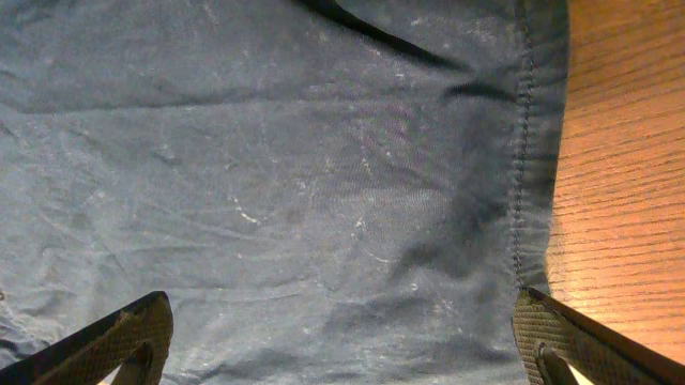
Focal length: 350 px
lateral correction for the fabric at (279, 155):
Left: 2.9 centimeters.
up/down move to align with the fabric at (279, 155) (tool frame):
Up: 1.7 centimeters.
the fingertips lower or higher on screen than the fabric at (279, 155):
Lower.
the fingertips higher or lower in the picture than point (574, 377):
Higher.
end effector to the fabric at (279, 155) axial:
8.8 centimeters.
